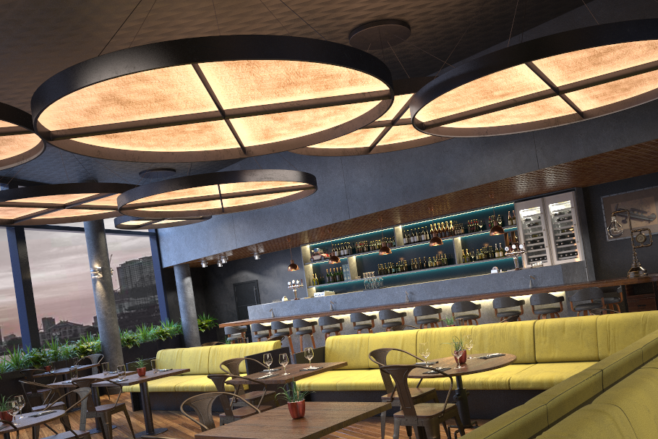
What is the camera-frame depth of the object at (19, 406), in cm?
605.0
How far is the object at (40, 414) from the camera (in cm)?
606.1
